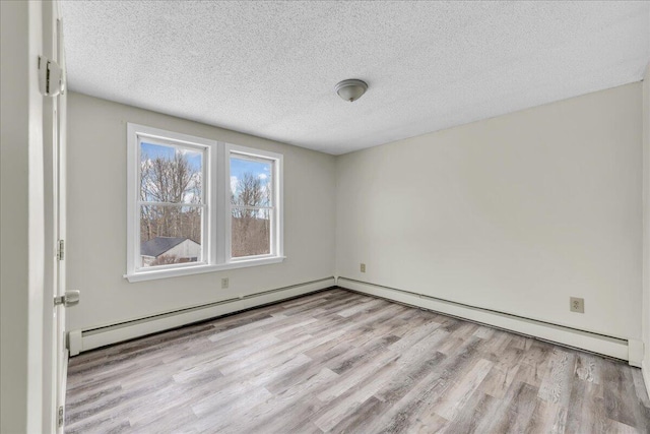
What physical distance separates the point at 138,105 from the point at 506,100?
3436mm

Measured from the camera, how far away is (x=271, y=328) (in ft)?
9.40

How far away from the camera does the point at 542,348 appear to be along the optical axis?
8.00 ft

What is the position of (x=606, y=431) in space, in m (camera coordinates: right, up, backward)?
(1.57, -1.19, -1.52)

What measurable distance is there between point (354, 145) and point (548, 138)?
7.36 feet

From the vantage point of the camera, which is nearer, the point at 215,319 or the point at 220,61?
the point at 220,61

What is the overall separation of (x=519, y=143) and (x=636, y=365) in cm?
203

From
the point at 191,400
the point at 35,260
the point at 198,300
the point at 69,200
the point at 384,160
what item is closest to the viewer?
the point at 35,260

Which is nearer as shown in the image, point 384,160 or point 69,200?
point 69,200

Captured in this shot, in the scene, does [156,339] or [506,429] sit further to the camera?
[156,339]

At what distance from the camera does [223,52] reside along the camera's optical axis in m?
1.80

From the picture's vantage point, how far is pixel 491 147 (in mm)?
2930

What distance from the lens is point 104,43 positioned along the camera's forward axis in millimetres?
1708

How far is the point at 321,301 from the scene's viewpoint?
3.80 meters

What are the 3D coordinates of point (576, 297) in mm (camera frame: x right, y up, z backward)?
(2222, -709, -2422)

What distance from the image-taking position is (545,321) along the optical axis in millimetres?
2572

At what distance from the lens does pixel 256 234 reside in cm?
370

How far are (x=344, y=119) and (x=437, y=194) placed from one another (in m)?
1.46

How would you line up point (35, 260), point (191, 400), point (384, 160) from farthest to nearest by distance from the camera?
point (384, 160), point (191, 400), point (35, 260)

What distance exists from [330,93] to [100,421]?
273 cm

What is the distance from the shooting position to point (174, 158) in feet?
9.77

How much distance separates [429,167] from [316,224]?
1853 mm

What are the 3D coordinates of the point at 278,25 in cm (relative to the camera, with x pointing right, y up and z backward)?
(-26, 109, -157)
